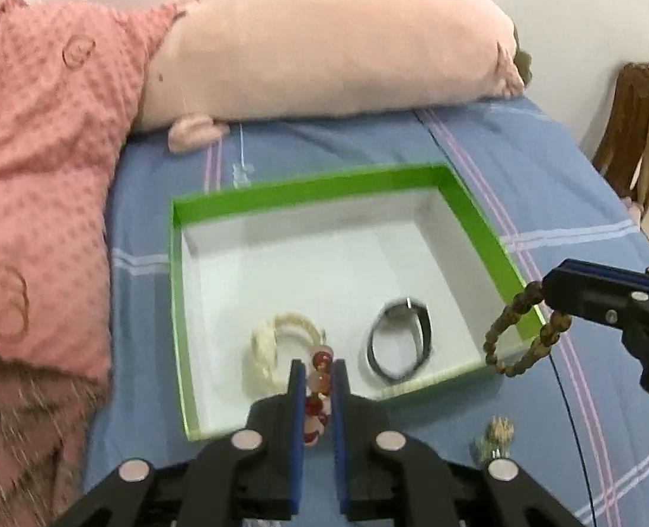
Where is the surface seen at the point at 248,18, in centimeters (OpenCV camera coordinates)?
(-10.0, -33.6, 40.9)

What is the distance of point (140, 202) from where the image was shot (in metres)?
0.393

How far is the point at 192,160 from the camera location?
0.441 m

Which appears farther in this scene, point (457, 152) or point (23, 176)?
point (457, 152)

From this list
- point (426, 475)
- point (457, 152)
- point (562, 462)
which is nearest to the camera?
point (426, 475)

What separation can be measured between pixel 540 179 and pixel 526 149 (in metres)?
0.075

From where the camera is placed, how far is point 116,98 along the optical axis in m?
0.362

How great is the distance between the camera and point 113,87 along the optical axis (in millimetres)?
354

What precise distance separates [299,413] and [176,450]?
8.61 inches

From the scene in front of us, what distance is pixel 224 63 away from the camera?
1.360 ft

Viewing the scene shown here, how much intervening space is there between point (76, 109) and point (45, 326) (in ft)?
0.838

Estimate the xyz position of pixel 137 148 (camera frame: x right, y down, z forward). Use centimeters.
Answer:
(-26.6, -16.8, 45.4)

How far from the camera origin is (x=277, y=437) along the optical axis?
0.258ft

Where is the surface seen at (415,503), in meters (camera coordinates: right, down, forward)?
(0.017, 0.043, 0.054)

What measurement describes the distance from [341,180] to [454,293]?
156 mm

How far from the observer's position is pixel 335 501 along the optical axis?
0.758 ft

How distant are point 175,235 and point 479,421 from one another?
1.000 feet

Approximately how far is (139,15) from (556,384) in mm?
697

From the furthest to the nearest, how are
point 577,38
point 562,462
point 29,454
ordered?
point 577,38 > point 562,462 > point 29,454

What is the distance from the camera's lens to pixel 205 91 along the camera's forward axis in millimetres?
427

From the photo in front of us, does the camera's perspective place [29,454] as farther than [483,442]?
No

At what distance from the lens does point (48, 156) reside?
0.290m

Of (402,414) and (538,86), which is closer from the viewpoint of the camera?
(402,414)
